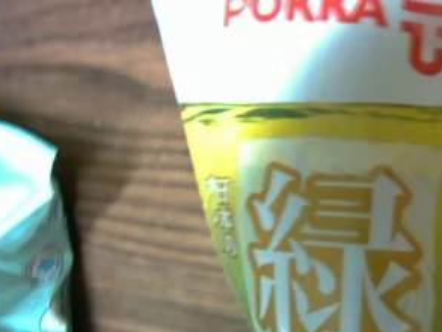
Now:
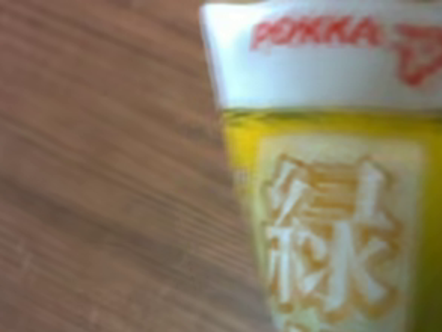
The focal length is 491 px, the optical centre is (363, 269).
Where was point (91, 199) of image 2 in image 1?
hidden
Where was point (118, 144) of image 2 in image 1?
hidden
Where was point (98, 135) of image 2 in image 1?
hidden
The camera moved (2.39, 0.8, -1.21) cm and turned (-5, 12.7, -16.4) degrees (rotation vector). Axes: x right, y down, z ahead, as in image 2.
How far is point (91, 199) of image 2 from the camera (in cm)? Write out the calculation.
In image 1: hidden, so can't triangulate
Depth ≈ 13.7 cm
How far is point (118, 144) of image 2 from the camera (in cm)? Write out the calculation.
In image 1: hidden, so can't triangulate
Depth ≈ 12.9 cm
